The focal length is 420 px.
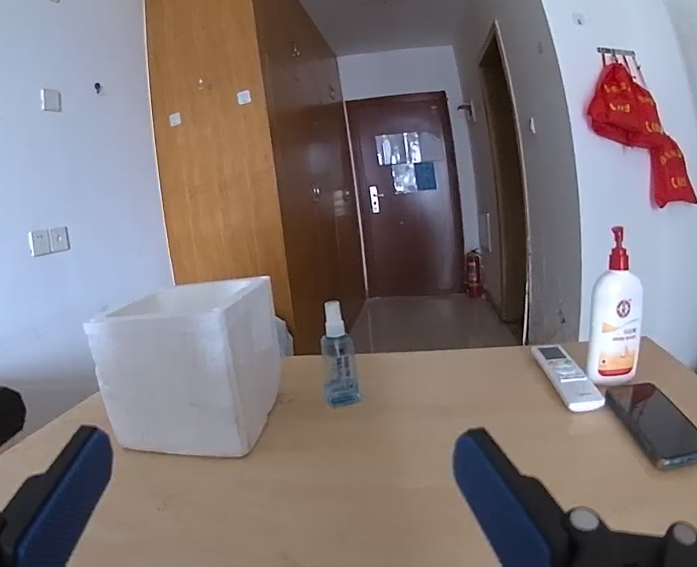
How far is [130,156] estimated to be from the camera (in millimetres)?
1620

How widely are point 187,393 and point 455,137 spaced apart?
13.369ft

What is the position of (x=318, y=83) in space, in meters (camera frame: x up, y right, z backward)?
(1.480, -0.179, -2.871)

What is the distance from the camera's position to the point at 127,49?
5.131ft

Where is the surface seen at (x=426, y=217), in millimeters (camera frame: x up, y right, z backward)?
(658, 792, -4149)

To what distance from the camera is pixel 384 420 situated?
1.537 feet

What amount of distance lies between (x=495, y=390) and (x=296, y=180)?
5.838 ft

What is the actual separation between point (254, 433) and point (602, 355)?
1.422 feet

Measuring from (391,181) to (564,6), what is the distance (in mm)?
2857

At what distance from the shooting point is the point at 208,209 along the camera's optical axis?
72.50 inches

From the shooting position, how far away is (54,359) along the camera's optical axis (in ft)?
3.733

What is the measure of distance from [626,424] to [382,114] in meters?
4.079

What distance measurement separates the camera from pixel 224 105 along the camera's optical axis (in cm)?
173.2

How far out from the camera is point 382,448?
16.07 inches

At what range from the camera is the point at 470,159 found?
396.9 centimetres

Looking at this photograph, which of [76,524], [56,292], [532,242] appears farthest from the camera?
[532,242]

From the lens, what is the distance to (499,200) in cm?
298.1

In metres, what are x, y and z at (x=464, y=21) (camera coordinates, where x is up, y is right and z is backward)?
(2.154, 1.035, -2.918)

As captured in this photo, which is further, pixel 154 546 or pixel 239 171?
pixel 239 171

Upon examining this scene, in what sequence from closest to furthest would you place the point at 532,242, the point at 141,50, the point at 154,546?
the point at 154,546 < the point at 141,50 < the point at 532,242

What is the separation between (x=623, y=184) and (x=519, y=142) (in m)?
0.914

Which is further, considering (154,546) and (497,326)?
(497,326)

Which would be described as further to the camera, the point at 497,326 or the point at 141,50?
the point at 497,326
